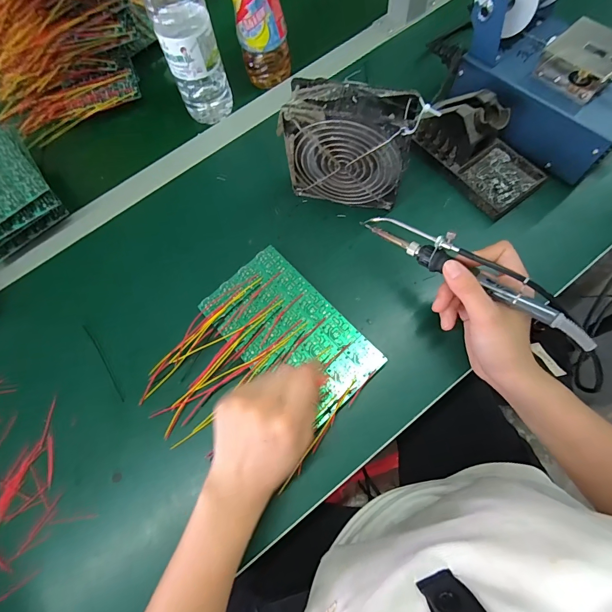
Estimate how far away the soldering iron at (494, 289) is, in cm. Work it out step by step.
Edge pixels: (365, 222), (596, 344)
True size parallel to the image plane: about 22.0 cm
Apparent size = sqrt((596 - 365)^2 + (344 - 222)^2) = 261 px
Focal length: about 350 px
Depth = focal length * true size / apparent size = 350 * 22.0 / 261 = 29.5 cm
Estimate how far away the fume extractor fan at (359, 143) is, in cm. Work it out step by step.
Edge pixels: (279, 113), (440, 113)
True size parallel to the image plane: about 16.6 cm
Apparent size = 440 - 279 = 161 px
Depth = focal length * true size / apparent size = 350 * 16.6 / 161 = 36.1 cm
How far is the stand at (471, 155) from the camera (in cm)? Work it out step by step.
Edge pixels: (439, 100), (529, 195)
True size parallel to the image plane: about 14.2 cm
Apparent size = sqrt((529 - 439)^2 + (195 - 100)^2) = 131 px
Depth = focal length * true size / apparent size = 350 * 14.2 / 131 = 37.9 cm
